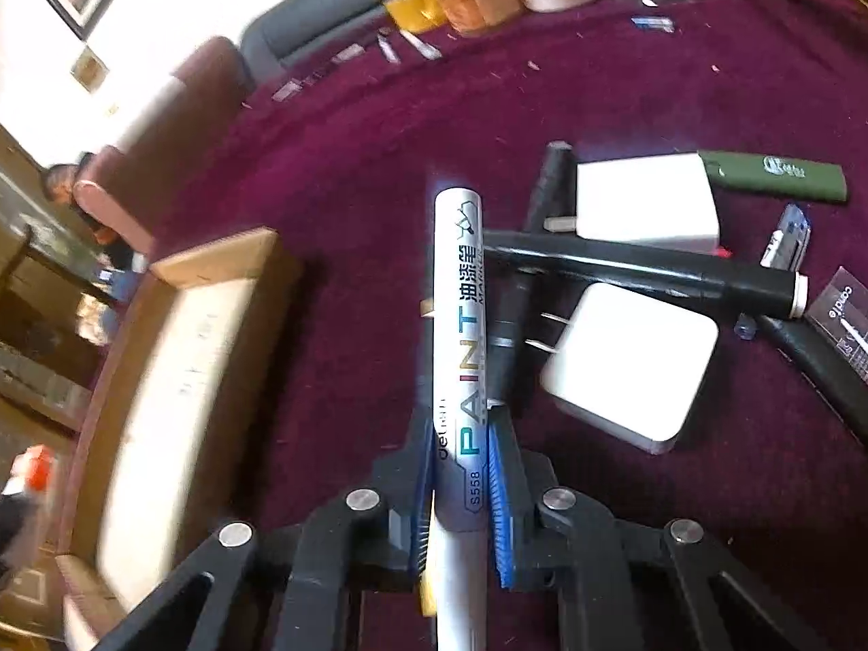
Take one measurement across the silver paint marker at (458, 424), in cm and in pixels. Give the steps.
Real span ≈ 1.5 cm
Endpoints: (432, 424), (487, 426)
Span in the image = √((487 - 432)² + (426 - 424)²) = 55 px
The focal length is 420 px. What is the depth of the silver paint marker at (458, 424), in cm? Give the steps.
Distance = focal length × real span / span in the image = 420 × 1.5 / 55 = 11.5 cm
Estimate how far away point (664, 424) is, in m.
0.111
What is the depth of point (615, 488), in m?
0.128
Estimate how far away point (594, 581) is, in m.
0.054
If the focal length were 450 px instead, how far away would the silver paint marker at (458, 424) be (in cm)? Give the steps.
Distance = focal length × real span / span in the image = 450 × 1.5 / 55 = 12.3 cm
